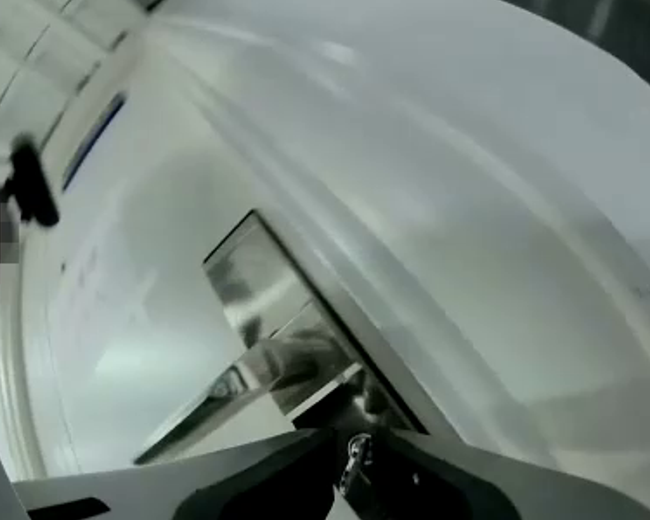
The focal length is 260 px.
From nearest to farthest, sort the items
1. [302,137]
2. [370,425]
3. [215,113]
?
[370,425], [302,137], [215,113]

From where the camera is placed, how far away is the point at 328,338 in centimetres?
15.7

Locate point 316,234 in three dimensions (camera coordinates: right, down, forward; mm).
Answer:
(-5, -16, 162)

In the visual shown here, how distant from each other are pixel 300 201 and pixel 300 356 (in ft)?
0.319

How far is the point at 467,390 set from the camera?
10.7 centimetres

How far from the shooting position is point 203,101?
254mm

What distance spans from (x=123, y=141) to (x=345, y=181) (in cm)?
45.4

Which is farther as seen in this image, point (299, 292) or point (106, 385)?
point (106, 385)

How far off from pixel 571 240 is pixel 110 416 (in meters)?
0.448

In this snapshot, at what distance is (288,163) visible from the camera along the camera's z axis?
0.181 meters

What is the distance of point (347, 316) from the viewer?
0.168 meters

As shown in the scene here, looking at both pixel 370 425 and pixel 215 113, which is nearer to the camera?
pixel 370 425

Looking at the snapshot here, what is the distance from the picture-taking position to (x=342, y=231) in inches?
6.07

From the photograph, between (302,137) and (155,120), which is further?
(155,120)

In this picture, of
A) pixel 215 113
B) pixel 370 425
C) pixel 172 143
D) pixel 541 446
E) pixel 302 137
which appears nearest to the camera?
pixel 541 446

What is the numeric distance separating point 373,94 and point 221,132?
0.473ft

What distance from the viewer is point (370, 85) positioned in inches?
6.35

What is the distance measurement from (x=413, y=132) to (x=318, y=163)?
6.2 centimetres

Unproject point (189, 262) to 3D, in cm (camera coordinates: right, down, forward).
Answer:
(-12.9, 0.0, 23.8)

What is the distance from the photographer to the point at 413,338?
0.126 metres

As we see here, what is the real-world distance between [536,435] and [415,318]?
3.47 inches

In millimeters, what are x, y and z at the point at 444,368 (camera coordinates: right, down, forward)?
(59, 52, 114)

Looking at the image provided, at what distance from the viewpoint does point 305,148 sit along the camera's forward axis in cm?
17.6
